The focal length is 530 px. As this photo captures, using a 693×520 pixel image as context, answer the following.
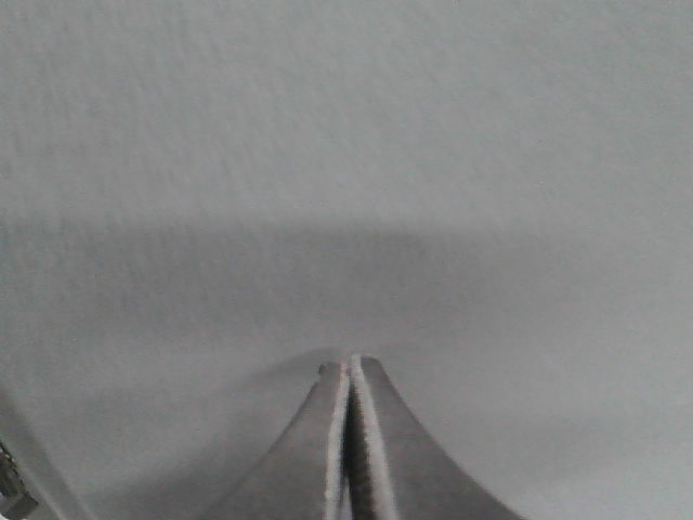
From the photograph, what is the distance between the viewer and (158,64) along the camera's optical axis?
0.345ft

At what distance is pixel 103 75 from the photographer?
4.12 inches

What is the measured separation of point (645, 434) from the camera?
17.6 cm

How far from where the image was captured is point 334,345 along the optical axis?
0.138 meters

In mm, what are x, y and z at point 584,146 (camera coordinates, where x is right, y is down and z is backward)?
(60, -25, -134)

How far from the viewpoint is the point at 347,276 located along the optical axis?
0.131 metres

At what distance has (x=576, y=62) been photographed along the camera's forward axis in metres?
0.126

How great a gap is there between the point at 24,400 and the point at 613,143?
0.510ft

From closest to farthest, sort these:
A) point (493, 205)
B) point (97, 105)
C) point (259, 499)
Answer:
point (259, 499)
point (97, 105)
point (493, 205)

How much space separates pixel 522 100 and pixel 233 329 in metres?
0.088

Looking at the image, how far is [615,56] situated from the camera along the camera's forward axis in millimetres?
127

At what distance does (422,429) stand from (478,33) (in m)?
0.085

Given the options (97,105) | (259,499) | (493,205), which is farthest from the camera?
(493,205)

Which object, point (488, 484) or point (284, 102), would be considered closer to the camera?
point (284, 102)

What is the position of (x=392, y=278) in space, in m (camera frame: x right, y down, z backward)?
(0.013, 0.008, -0.135)

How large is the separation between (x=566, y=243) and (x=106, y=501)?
0.135 meters

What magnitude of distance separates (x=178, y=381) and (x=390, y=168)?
7.3cm

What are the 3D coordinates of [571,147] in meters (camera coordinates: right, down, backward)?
(0.057, -0.025, -0.133)

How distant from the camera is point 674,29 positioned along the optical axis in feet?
0.419

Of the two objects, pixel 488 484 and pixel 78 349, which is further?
pixel 488 484

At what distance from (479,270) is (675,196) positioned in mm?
55

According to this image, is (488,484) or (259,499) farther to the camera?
(488,484)

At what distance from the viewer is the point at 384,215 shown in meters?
0.127
